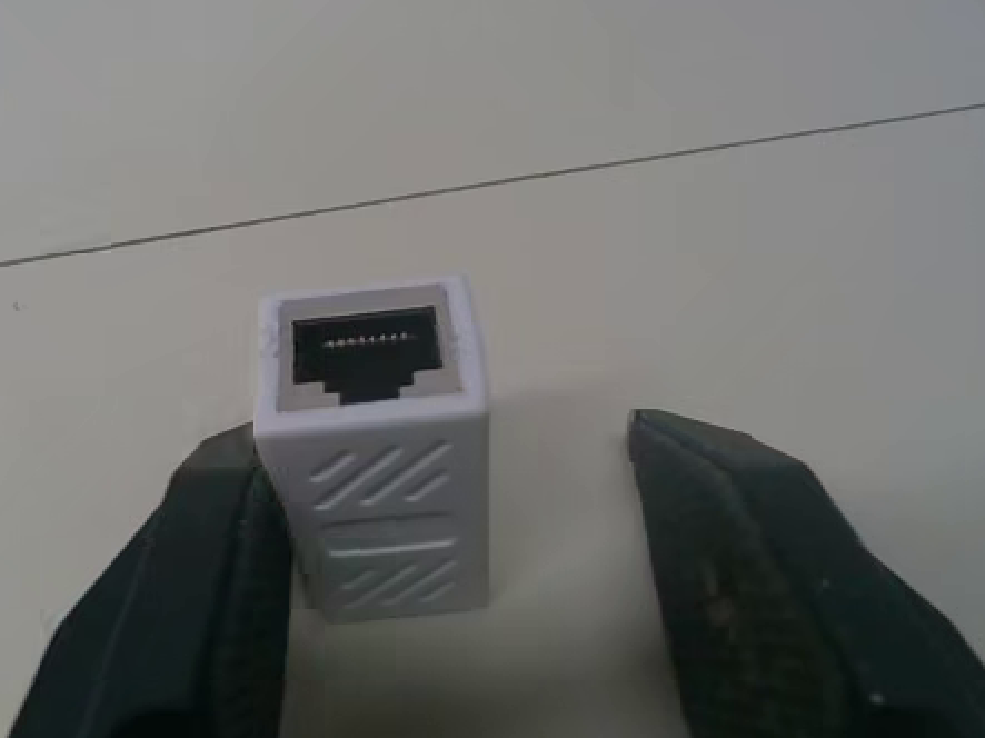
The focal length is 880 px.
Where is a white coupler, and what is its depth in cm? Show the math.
Pixel: (367, 450)
Edges: (262, 464), (488, 442)
Apparent span = √((488 - 262)² + (464 - 442)²) = 227 px
True span ≈ 2.0 cm
Depth = focal length × true span / apparent span = 880 × 2.0 / 227 = 7.8 cm
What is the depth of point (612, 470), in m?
0.100
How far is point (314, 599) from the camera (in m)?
0.092
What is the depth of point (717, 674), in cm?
7.8
